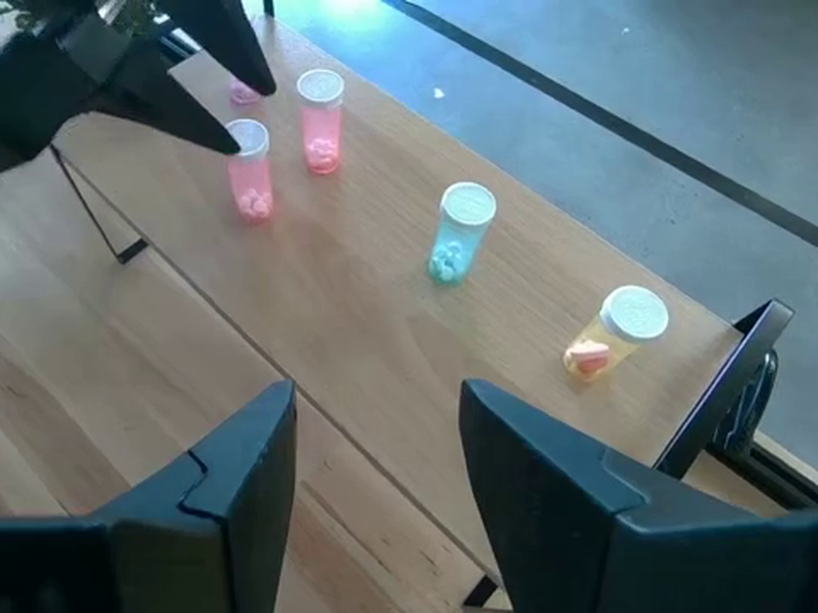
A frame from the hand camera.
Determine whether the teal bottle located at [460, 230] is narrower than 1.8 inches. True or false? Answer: true
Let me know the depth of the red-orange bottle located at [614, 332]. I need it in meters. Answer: It's roughly 0.247 meters from the lens.
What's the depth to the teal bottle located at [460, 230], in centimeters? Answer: About 27.6 centimeters from the camera.
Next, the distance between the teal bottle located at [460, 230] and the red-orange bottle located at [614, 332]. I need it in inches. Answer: 3.3 inches
